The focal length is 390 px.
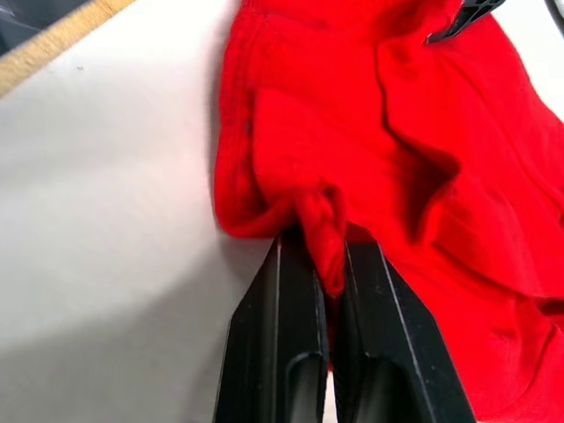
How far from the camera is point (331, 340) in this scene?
6.8cm

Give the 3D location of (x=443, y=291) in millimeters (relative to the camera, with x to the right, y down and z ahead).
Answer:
(52, 26, 123)

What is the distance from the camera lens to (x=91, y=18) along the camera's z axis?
0.100 meters

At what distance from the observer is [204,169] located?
0.324 feet

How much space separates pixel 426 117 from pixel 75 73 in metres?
0.117

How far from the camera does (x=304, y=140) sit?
0.351ft

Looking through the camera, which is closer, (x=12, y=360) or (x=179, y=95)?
(x=12, y=360)

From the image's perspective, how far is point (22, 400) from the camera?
0.069 meters

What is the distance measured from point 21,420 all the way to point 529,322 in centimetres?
15.4

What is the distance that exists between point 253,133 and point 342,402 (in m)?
0.065

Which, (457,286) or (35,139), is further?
(457,286)

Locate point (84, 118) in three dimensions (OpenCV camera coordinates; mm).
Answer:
(-45, -21, 90)

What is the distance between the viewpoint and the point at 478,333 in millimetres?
124

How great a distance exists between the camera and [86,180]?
86 mm

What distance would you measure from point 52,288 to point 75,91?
4.6cm

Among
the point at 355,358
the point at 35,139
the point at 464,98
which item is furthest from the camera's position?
the point at 464,98

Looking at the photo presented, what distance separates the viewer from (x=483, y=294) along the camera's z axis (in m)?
0.130

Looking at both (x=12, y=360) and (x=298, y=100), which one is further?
(x=298, y=100)

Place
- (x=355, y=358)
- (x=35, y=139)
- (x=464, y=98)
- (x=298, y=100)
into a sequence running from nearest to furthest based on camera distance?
(x=355, y=358) → (x=35, y=139) → (x=298, y=100) → (x=464, y=98)

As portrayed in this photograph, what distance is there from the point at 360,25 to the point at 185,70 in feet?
0.254

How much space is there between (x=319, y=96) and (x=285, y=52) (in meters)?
0.017

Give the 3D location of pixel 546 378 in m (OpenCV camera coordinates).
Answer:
(0.096, 0.061, 0.135)

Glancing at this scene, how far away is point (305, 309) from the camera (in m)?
0.061
